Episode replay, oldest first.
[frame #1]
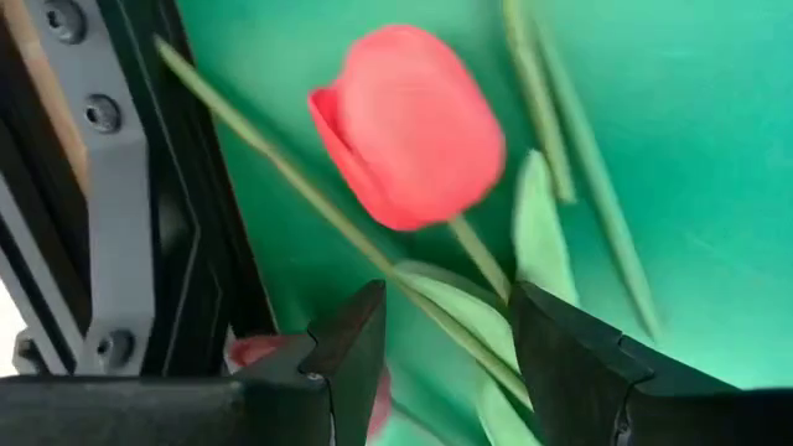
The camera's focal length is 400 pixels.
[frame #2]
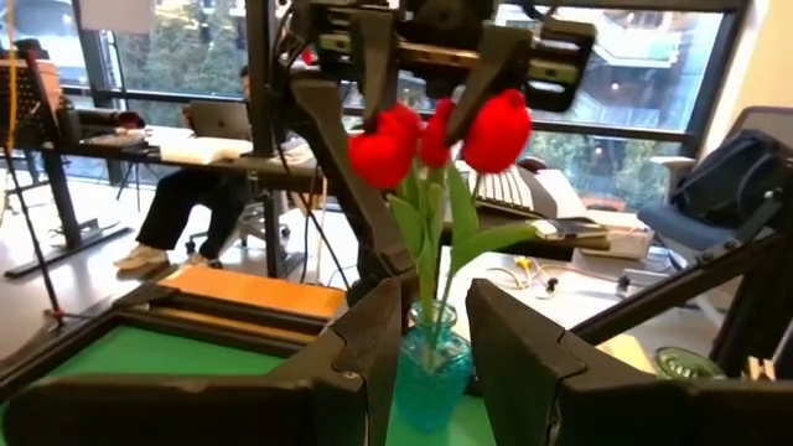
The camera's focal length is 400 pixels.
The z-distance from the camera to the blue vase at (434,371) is 38.4 cm.
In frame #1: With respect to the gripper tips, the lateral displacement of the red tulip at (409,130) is 0.8 cm to the left.
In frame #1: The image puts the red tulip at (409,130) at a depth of 9.6 cm.
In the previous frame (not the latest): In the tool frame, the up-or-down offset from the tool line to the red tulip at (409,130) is 4.4 cm up.
